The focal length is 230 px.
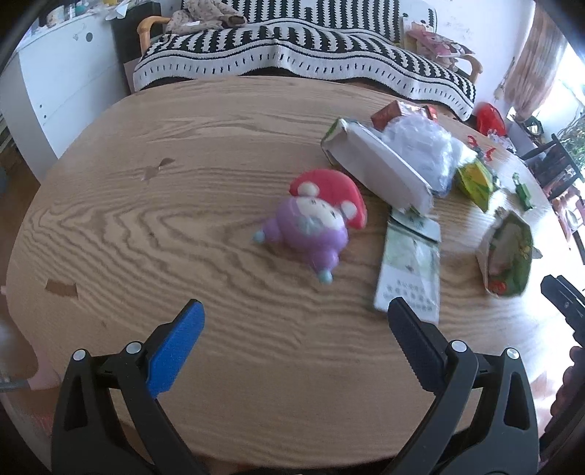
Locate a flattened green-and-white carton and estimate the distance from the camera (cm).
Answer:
[410, 270], 16.1 cm

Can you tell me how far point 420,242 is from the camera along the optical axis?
0.176 metres

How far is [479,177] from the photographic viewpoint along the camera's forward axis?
0.653 ft

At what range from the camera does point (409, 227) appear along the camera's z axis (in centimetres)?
18.1

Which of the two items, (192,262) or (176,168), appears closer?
(192,262)

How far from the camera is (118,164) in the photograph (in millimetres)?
219

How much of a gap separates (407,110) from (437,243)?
6.80 inches

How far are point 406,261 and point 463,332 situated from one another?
3.70 inches

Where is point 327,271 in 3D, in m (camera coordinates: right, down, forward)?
(0.022, 0.023, 0.148)

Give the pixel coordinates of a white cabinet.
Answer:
(55, 80)

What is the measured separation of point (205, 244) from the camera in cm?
17.3

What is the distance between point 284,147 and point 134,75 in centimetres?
100.6

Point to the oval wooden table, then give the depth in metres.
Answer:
(183,205), 0.192 metres

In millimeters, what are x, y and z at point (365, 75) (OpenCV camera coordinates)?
(299, -678, 727)

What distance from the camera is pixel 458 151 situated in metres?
0.180

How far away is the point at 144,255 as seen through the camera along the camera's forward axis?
16.3cm

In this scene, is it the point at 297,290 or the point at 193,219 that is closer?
the point at 297,290

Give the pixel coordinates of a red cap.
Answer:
(332,186)

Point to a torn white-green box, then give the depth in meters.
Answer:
(377, 168), 0.176 meters

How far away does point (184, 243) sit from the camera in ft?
0.564

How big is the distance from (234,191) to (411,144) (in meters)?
0.176
